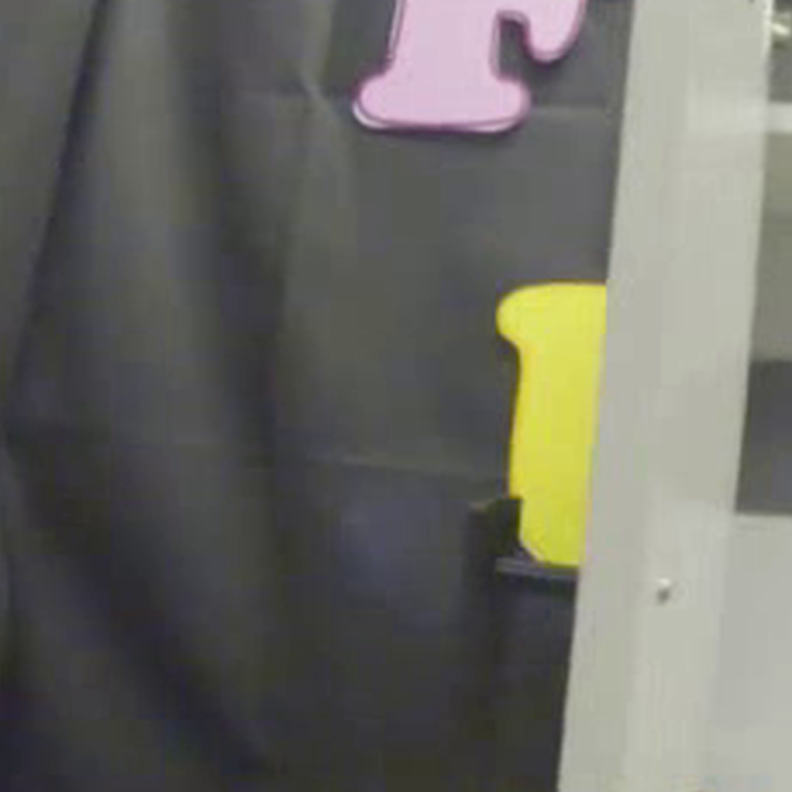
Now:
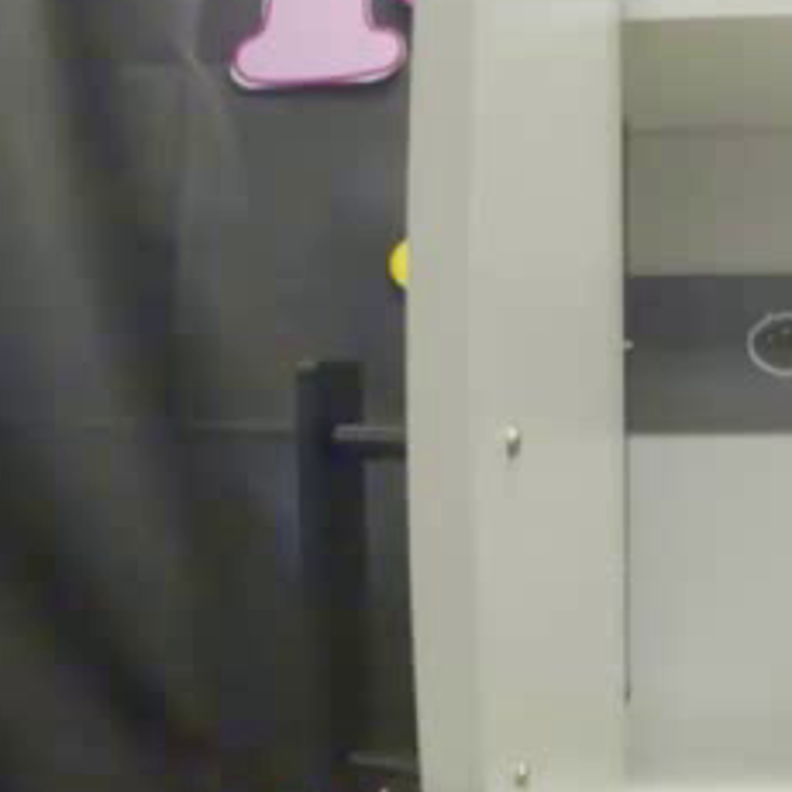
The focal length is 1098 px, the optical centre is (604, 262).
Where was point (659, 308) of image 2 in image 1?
[768, 393]
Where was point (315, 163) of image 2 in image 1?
[431, 208]
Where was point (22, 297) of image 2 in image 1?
[127, 313]
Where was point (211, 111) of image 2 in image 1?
[331, 146]
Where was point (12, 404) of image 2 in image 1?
[107, 417]
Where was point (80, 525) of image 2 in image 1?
[165, 540]
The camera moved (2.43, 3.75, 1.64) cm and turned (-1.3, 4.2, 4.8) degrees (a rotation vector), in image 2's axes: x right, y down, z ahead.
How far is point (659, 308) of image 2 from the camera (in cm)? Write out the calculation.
In image 1: (768, 393)
Lens distortion: too large to triangulate
Depth by eye ~ 59.4 cm
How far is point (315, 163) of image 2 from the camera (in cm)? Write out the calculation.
In image 1: (431, 208)
Lens distortion: too large to triangulate
Depth by eye ~ 93.0 cm
